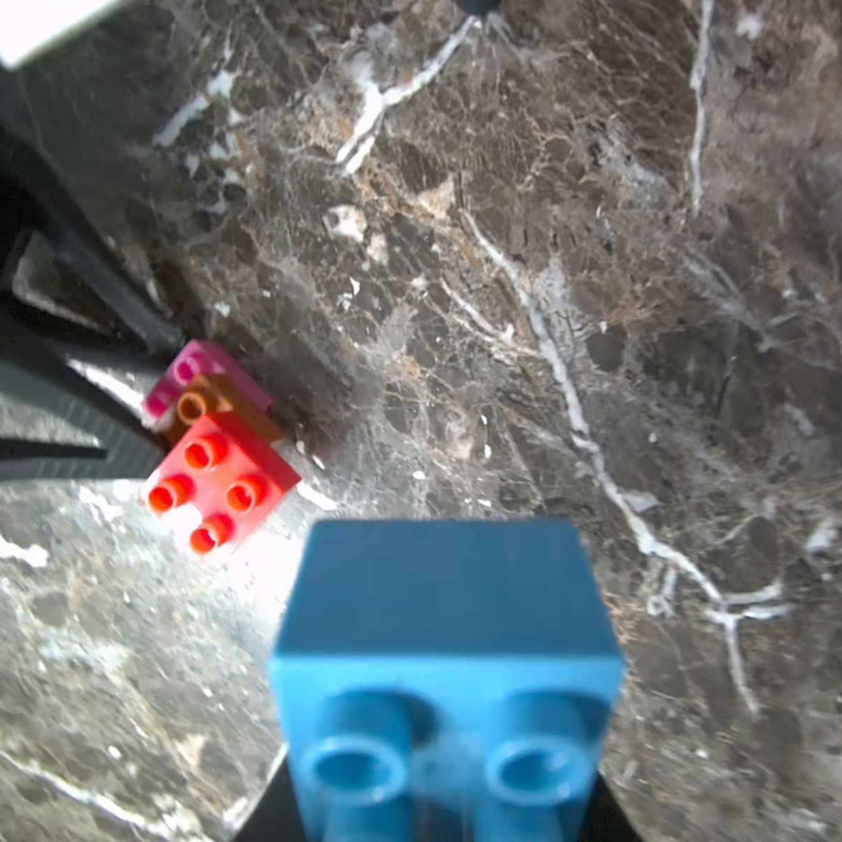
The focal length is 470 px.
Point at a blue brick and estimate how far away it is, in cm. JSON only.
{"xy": [513, 668], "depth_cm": 5.2}
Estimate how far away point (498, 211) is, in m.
0.183
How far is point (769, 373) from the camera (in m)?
0.187
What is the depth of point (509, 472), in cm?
19.5
